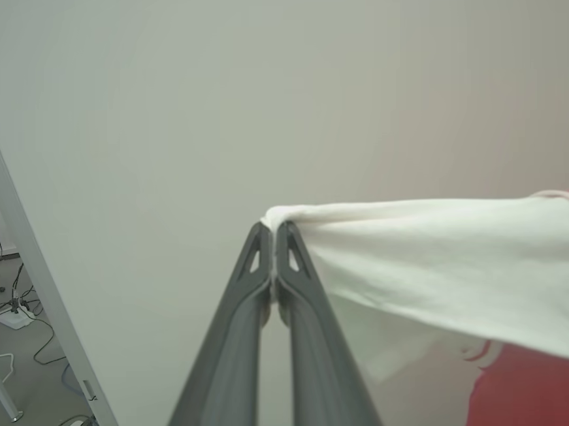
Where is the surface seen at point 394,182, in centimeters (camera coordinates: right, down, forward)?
(9.2, -2.6, 27.5)

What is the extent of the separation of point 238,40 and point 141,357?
1.066ft

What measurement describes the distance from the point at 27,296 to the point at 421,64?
5.542 ft

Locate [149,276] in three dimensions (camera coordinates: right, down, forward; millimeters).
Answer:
(-130, 61, 300)

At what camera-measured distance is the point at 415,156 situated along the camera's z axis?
0.878 feet

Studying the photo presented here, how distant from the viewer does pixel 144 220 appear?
0.281 m

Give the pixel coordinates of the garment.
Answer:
(497, 279)

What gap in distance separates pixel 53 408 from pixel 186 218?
886mm

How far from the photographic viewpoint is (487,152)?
0.880 feet

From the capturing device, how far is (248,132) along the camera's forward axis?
0.258m

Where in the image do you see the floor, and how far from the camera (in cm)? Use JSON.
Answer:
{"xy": [40, 377], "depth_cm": 89.3}

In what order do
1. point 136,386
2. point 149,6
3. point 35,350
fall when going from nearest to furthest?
1. point 149,6
2. point 136,386
3. point 35,350

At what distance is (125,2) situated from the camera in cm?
22.5

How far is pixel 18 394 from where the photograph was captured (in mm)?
838

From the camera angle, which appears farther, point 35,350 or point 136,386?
point 35,350

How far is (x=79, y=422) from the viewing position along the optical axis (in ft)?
2.298

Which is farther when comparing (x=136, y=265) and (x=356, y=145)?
(x=136, y=265)

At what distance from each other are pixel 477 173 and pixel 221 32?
23.5 cm

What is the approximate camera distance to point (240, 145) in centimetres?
26.1

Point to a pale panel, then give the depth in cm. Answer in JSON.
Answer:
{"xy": [236, 83], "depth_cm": 24.6}
